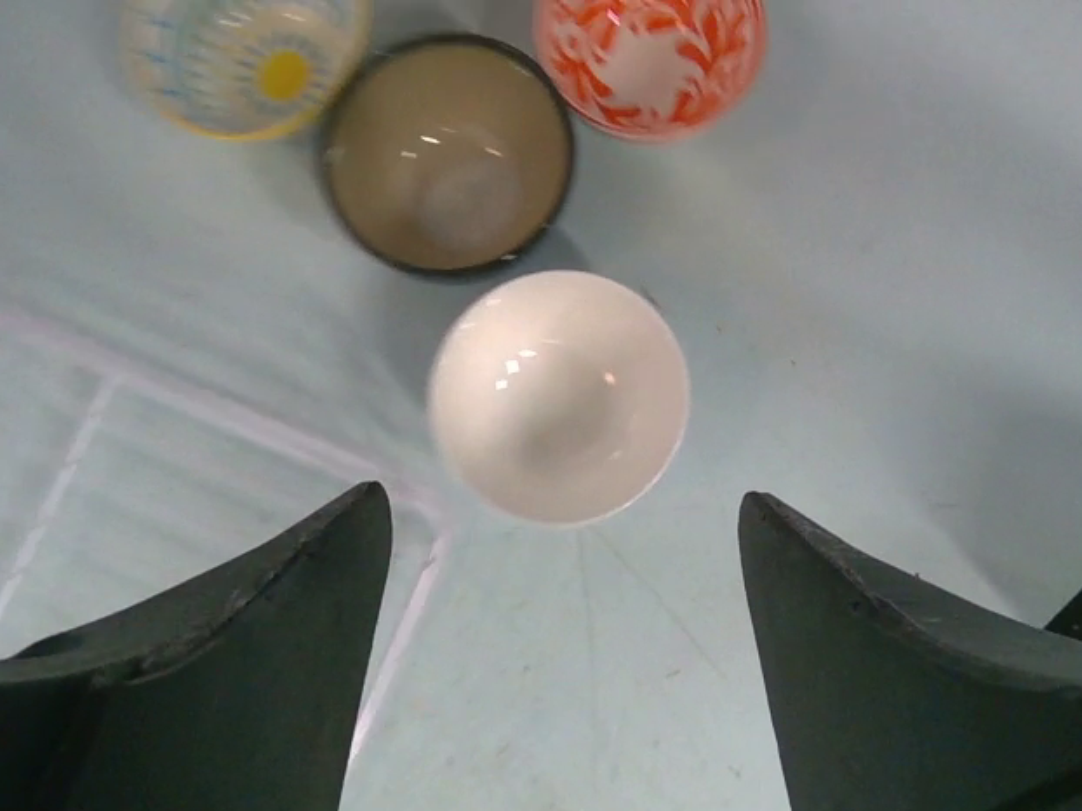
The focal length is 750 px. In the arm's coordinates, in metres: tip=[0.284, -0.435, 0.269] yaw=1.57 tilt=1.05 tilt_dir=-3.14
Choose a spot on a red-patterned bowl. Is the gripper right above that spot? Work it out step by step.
Red-patterned bowl: pixel (653, 61)
Spot straight below the gripper: (567, 534)
Gap right in the picture ~ 0.049 m
Gap up in the picture ~ 0.258 m
Picture right, in the arm's axes = (cos(yaw), sin(yaw)) = (cos(1.57), sin(1.57)) = (0.001, 1.000)
Picture up, in the arm's axes = (-sin(yaw), cos(yaw)) = (-1.000, 0.001)
Move = gap right * picture right + gap up * picture up = 0.049 * (0.001, 1.000) + 0.258 * (-1.000, 0.001) = (-0.258, 0.049) m
Goal = tip + move = (0.284, -0.435) + (-0.258, 0.049) = (0.026, -0.386) m
Distance to move = sqrt((-0.258)**2 + 0.049**2) = 0.263 m
Lined up (within 0.02 m)? 0.263 >= 0.02, so no
